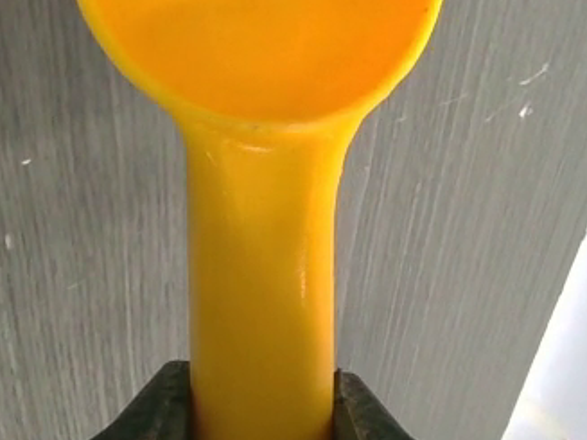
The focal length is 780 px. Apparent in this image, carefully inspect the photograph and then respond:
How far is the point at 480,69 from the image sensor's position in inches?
11.64

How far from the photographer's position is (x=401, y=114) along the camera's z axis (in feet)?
0.906

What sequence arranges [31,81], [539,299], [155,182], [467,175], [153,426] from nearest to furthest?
[153,426] < [31,81] < [155,182] < [467,175] < [539,299]

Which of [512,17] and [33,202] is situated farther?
[512,17]

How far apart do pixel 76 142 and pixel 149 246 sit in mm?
45

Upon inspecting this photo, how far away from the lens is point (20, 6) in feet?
0.542

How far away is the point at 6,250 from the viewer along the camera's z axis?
0.635ft

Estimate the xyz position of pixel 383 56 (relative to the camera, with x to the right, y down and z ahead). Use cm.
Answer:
(1.4, -2.4, 12.0)

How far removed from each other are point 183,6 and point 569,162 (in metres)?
0.311

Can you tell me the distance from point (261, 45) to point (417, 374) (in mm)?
310

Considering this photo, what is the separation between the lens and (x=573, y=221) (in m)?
0.434

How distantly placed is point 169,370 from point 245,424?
2.2 cm

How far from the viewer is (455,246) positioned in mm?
356

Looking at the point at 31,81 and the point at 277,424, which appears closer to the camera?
the point at 277,424

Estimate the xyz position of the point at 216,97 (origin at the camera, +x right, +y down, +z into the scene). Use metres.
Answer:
(-0.011, -0.017, 0.113)

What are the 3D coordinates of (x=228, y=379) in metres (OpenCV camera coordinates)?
(-0.010, 0.024, 0.115)

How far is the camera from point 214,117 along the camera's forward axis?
0.365 feet

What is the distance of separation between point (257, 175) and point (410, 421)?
346mm

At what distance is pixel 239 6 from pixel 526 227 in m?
0.303

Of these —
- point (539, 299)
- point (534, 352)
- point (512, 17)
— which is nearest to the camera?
point (512, 17)

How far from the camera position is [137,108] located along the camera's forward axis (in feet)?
0.652

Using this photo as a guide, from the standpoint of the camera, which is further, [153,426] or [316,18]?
[316,18]

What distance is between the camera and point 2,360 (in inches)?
8.25
